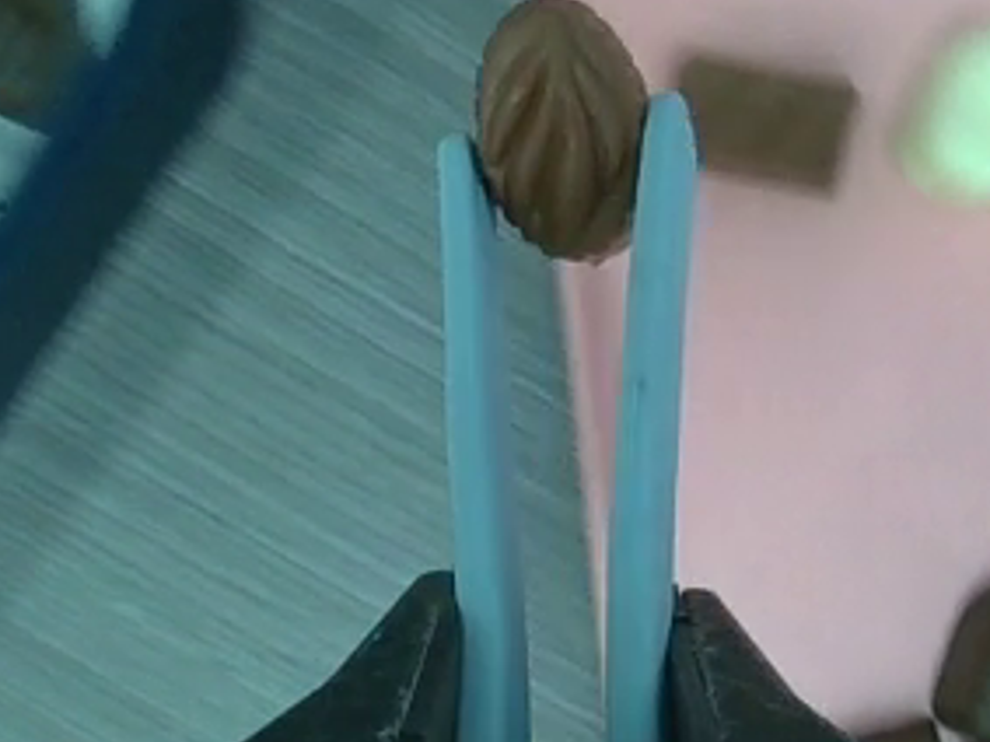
<question>Does a 0.3 inches opening suffice to grasp the brown chocolate across its width?
a. Yes
b. No</question>
<answer>b</answer>
<question>Need depth of the brown chocolate from the camera.
a. 5 inches
b. 7 inches
c. 3 inches</question>
<answer>b</answer>
